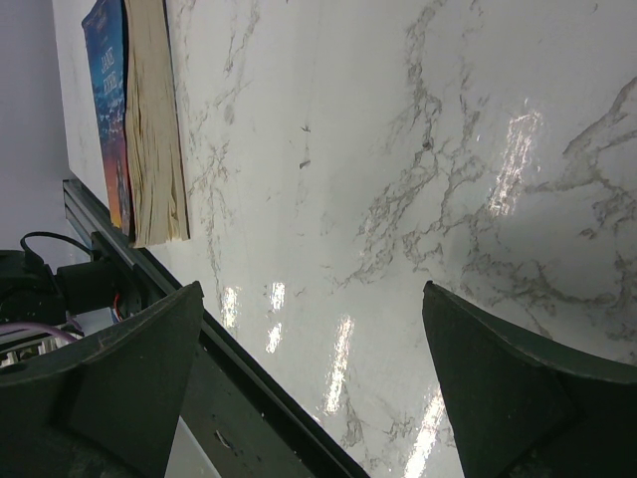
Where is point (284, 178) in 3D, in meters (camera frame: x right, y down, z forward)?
(-0.019, -0.036, 0.230)

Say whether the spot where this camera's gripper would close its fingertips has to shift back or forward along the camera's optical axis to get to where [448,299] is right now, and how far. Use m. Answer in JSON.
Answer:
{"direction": "back", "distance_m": 0.026}

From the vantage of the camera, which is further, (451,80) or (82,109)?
(82,109)

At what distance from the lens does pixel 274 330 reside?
0.867ft

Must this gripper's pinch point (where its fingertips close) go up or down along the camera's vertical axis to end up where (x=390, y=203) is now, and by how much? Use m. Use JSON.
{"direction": "up", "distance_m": 0.037}

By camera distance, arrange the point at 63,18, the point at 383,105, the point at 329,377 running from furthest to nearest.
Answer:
1. the point at 63,18
2. the point at 329,377
3. the point at 383,105

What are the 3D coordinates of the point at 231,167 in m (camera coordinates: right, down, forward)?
(-0.059, -0.050, 0.271)

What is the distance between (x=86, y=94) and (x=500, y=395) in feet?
1.927

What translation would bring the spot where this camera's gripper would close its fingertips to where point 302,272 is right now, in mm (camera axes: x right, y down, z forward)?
(-7, -2, 82)

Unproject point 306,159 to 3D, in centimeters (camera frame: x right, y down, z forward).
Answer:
(-0.6, -4.4, 21.3)

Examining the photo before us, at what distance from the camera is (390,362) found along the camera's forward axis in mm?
191

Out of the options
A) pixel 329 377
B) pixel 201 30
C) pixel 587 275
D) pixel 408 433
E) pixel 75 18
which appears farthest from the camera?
pixel 75 18

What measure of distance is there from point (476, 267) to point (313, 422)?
0.160 metres

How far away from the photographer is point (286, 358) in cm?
26.0

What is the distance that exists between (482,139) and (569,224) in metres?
0.041

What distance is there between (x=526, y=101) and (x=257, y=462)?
30.9 cm

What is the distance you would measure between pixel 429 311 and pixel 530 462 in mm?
68

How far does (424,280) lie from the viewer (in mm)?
169

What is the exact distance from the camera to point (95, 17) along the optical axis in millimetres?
347

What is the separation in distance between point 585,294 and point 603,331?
12 mm

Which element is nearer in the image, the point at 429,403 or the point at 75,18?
the point at 429,403

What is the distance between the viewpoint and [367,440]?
0.213 metres

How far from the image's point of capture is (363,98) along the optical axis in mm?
178

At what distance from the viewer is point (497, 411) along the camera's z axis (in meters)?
0.089

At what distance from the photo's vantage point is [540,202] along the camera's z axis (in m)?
0.130

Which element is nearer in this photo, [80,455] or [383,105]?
[80,455]

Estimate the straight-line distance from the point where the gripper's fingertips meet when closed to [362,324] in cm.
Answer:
6.3
